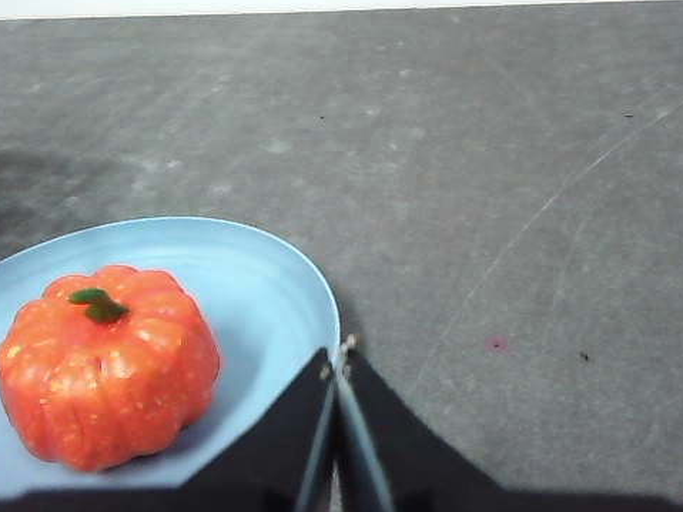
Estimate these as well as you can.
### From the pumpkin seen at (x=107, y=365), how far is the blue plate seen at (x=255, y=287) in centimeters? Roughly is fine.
11 centimetres

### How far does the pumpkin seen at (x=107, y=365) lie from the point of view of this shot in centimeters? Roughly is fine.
22 centimetres

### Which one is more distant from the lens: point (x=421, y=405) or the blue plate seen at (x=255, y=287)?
the blue plate seen at (x=255, y=287)

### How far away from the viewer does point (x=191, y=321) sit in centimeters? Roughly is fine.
25 centimetres

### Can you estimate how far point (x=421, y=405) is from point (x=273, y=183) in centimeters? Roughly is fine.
21 centimetres

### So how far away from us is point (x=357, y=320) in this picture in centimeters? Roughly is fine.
31 centimetres

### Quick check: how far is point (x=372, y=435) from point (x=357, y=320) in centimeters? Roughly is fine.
22 centimetres

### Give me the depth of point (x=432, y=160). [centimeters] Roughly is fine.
43 centimetres

